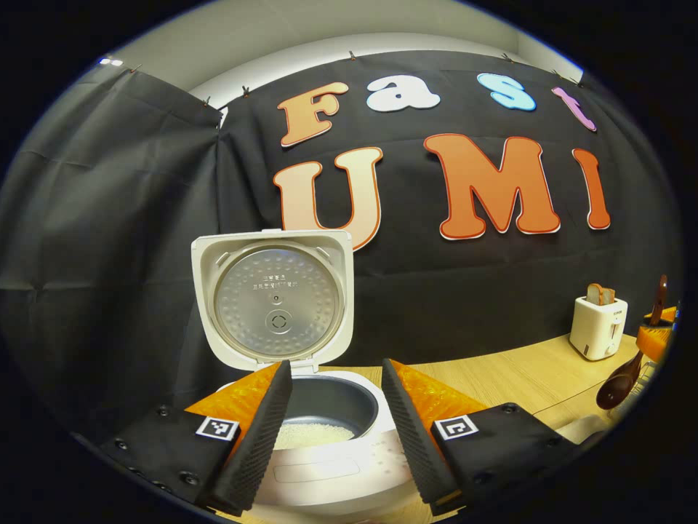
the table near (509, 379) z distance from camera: 36.1 cm
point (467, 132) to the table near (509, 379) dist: 71.3 cm
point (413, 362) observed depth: 59.1 cm
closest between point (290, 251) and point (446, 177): point (290, 251)
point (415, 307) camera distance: 58.0 cm
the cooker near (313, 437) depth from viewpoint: 24.6 cm
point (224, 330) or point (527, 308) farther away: point (527, 308)
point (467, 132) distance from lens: 49.3 cm
